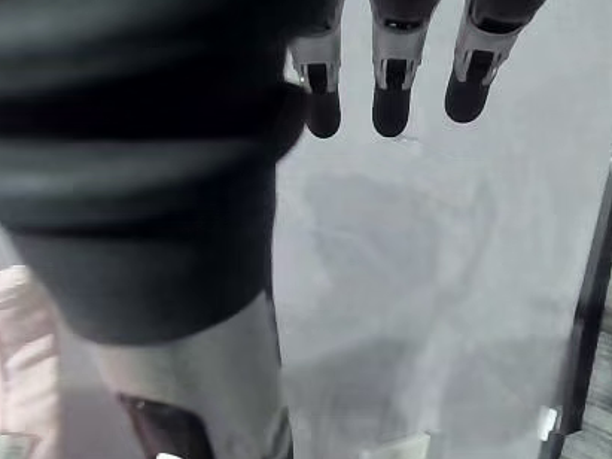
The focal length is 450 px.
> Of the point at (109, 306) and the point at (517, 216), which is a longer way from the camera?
The point at (517, 216)
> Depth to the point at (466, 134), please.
36.7 cm
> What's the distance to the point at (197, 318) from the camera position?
6.7 cm
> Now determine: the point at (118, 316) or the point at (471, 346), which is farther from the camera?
The point at (471, 346)
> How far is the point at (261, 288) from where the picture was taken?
7.4 cm
